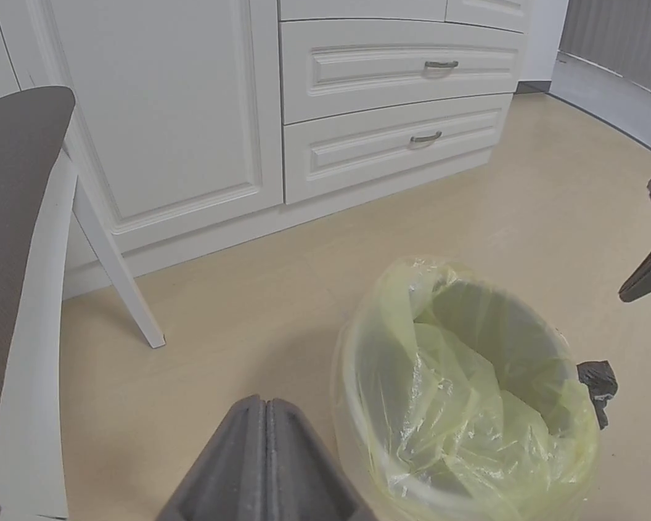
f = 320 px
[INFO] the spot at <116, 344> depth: 49.5cm
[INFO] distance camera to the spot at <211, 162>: 52.6cm
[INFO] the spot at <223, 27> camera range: 38.4cm
